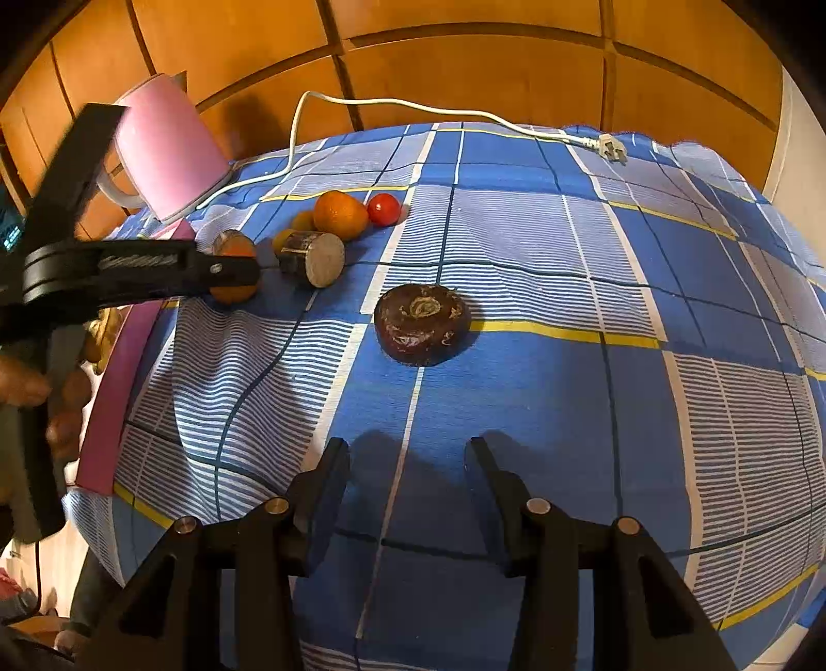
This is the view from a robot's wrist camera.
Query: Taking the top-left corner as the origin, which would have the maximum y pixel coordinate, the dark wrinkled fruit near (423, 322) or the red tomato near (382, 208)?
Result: the dark wrinkled fruit
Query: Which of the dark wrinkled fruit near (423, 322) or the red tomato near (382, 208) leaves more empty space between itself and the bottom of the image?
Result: the red tomato
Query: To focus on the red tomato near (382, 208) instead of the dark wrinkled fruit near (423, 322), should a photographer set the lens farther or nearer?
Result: farther
